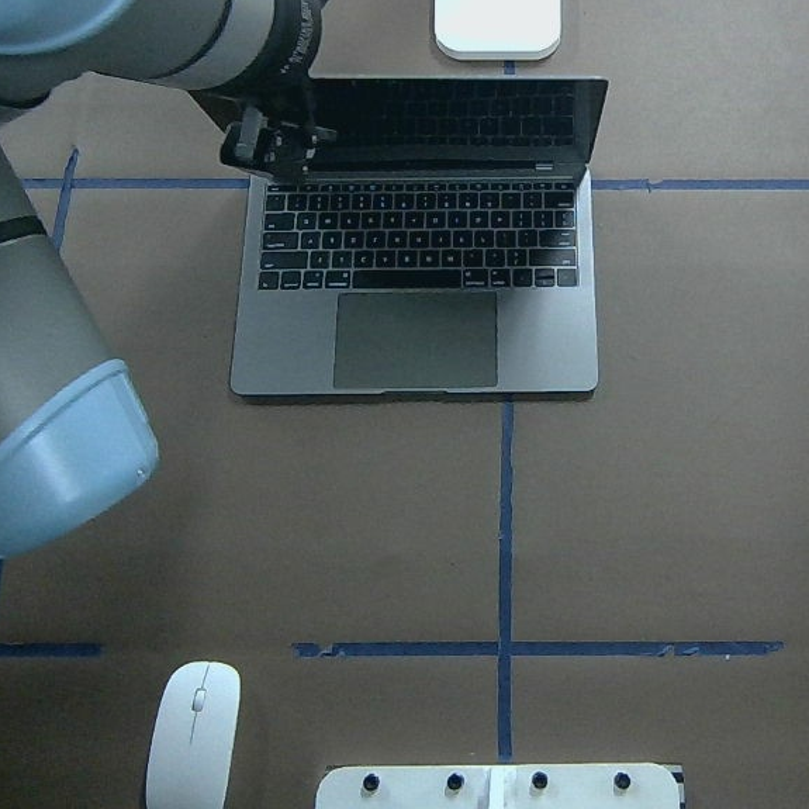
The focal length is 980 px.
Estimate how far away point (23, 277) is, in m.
0.352
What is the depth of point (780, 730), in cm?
73.7
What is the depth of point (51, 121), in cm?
91.8
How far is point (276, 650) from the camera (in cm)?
75.7
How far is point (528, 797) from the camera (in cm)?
71.0
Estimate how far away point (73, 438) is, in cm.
35.1
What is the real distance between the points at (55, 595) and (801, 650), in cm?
58.0
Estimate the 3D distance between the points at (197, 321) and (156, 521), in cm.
17.1
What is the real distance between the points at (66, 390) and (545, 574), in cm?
49.6
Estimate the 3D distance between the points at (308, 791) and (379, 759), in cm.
5.4
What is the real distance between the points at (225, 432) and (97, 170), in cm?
28.0
